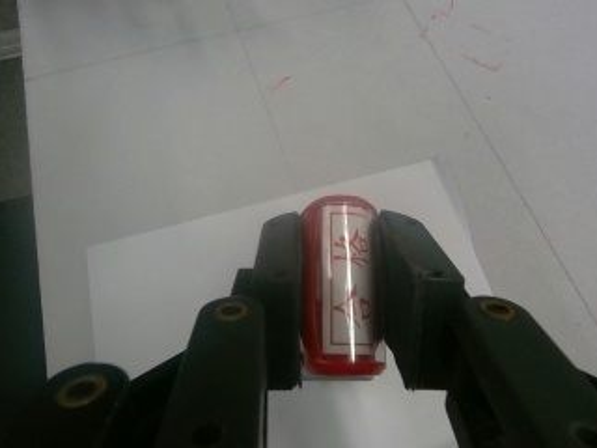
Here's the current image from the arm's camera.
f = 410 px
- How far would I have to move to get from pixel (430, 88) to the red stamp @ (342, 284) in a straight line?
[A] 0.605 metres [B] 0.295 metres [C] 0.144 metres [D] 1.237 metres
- C
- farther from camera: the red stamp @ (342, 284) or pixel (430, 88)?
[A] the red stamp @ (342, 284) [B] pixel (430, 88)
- B
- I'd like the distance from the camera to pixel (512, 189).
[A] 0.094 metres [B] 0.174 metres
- B
